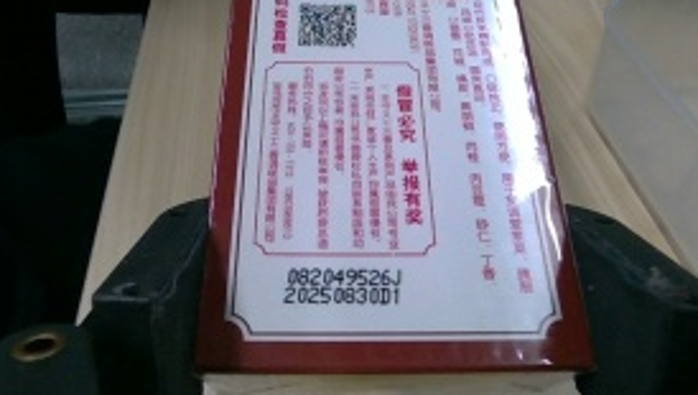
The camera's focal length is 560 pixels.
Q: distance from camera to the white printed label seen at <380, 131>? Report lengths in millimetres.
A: roughly 87 mm
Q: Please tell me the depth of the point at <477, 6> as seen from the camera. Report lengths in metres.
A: roughly 0.102 m
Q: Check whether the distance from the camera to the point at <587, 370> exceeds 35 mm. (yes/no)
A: yes
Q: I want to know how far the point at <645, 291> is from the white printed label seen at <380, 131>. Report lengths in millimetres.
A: roughly 43 mm
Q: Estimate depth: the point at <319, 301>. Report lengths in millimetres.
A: roughly 74 mm
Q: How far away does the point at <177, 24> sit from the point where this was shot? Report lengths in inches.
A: roughly 12.7 in
